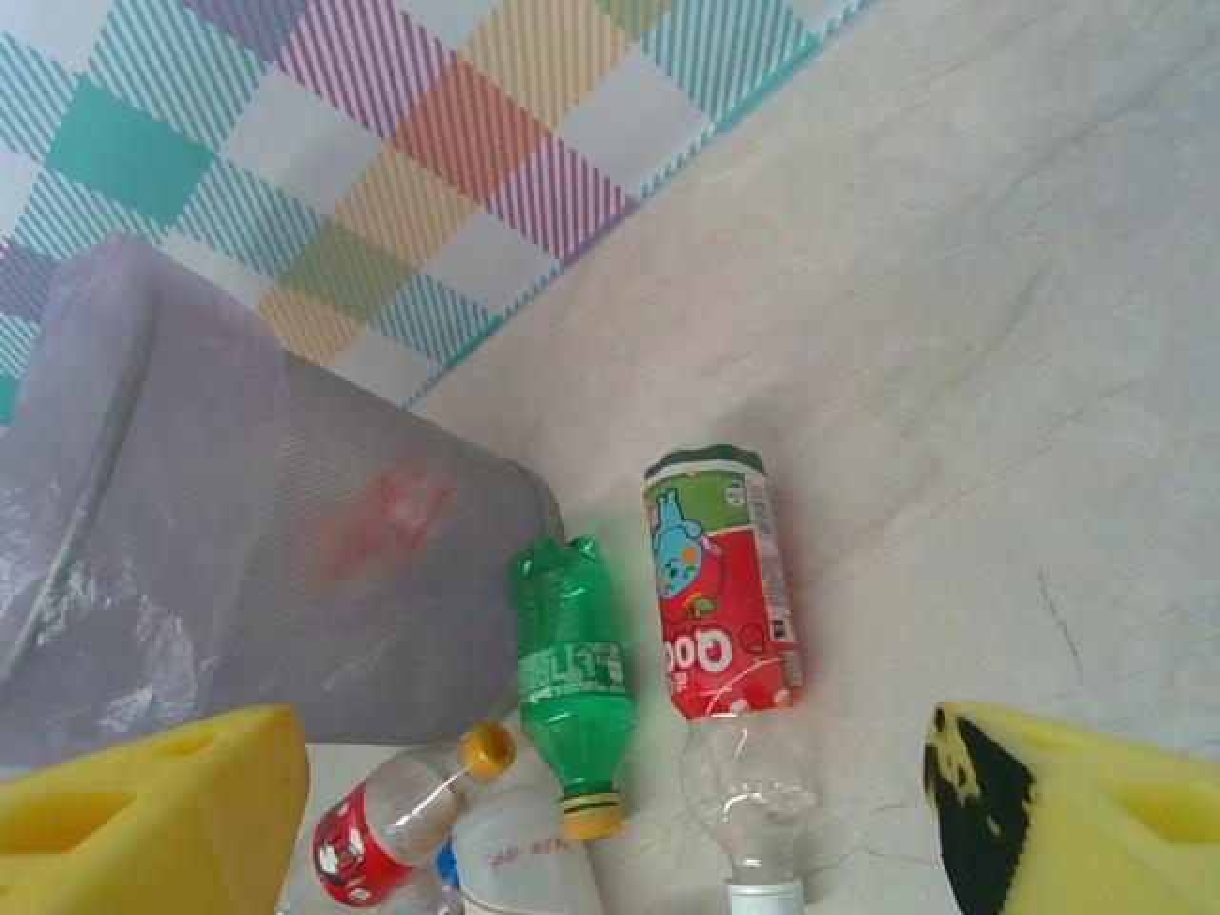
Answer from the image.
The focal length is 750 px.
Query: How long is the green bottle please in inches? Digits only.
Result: 6.1
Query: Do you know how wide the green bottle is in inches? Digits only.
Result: 2.2
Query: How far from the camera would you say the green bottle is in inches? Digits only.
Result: 15.2
